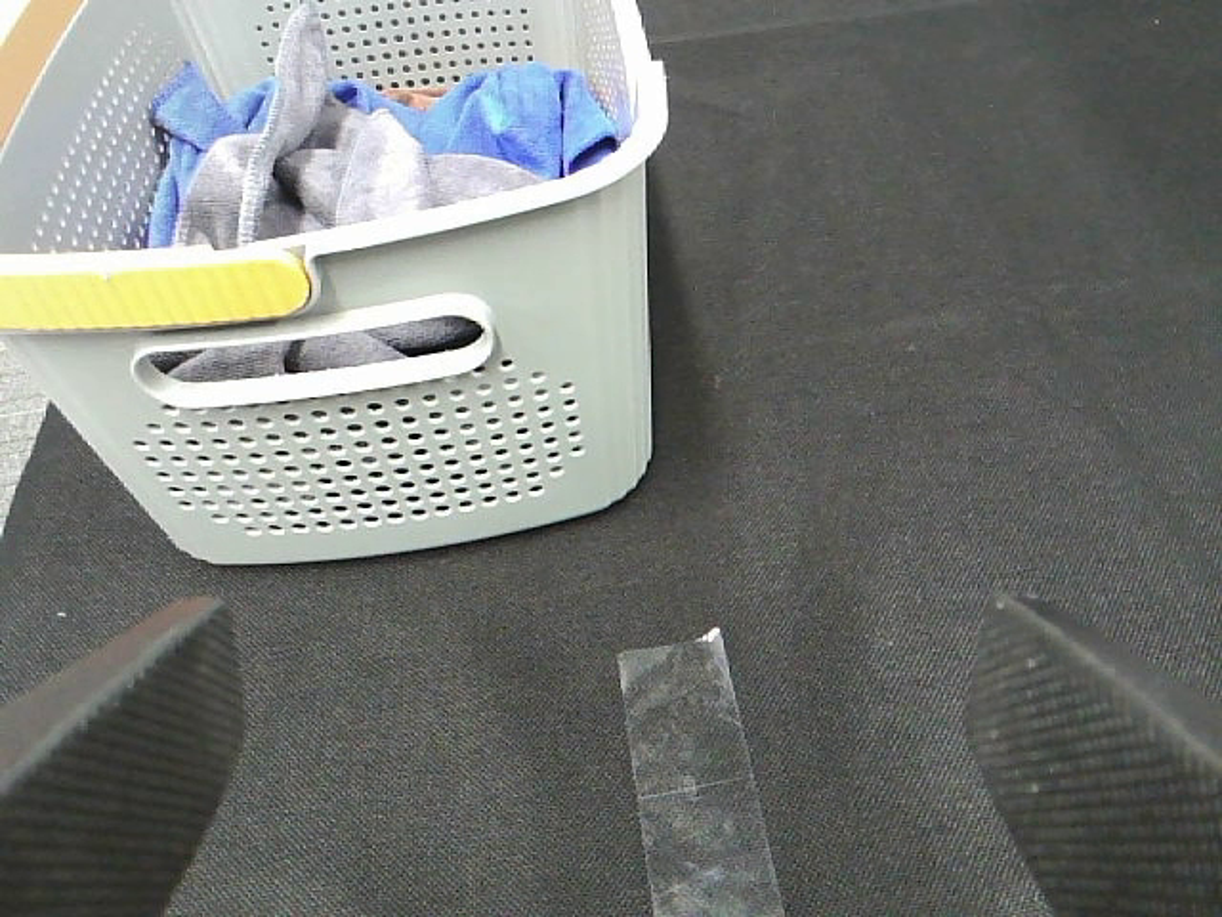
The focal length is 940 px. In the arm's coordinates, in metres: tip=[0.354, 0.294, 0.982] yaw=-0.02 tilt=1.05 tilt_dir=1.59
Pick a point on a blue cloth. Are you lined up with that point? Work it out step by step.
Blue cloth: at (518, 106)
Going straight down, the gripper lands: below the picture
Error right in the picture ≈ -0.056 m
Error up in the picture ≈ 0.401 m
Picture right, in the arm's axes = (cos(yaw), sin(yaw)) = (cos(-0.02), sin(-0.02)) = (1.000, -0.020)
Picture up, in the arm's axes = (-sin(yaw), cos(yaw)) = (0.020, 1.000)
Move = error right · picture right + error up · picture up = -0.056 · (1.000, -0.020) + 0.401 · (0.020, 1.000) = (-0.048, 0.402) m
New position = tip + move = (0.354, 0.294) + (-0.048, 0.402) = (0.306, 0.696) m
Length of the move = √((-0.048)² + 0.402²) = 0.405 m
Lined up (within 0.02 m)? 0.405 ≥ 0.02, so no
